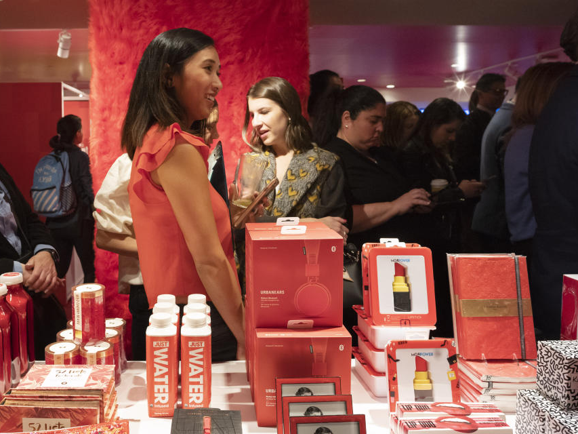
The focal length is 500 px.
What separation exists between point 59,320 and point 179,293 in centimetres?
75

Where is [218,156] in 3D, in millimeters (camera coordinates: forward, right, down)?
(2261, -322, -274)

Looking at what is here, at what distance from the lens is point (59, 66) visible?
3370 millimetres

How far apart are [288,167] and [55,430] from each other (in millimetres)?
1482

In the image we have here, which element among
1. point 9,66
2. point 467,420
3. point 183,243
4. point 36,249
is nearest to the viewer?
point 467,420

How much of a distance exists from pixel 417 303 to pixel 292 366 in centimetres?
45

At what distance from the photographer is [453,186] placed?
267 centimetres

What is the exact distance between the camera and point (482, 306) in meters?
1.45

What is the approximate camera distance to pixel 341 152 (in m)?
2.41

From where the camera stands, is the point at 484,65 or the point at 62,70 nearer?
the point at 484,65

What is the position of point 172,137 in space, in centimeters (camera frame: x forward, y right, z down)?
(167, -39, -27)

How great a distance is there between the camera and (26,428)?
1071 millimetres

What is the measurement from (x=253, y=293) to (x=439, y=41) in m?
2.03

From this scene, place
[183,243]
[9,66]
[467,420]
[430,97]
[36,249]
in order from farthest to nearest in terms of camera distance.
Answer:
1. [9,66]
2. [430,97]
3. [36,249]
4. [183,243]
5. [467,420]

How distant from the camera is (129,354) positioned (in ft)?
7.83

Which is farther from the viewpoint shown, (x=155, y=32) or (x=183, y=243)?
(x=155, y=32)

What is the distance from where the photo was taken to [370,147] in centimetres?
248

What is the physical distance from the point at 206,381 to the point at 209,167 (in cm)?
113

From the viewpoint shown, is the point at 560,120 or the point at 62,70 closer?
the point at 560,120

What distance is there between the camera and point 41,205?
308 cm

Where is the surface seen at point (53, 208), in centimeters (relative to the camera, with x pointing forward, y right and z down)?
(306, -145, -5)

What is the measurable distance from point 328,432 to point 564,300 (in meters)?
0.76

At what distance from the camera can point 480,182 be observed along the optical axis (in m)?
2.68
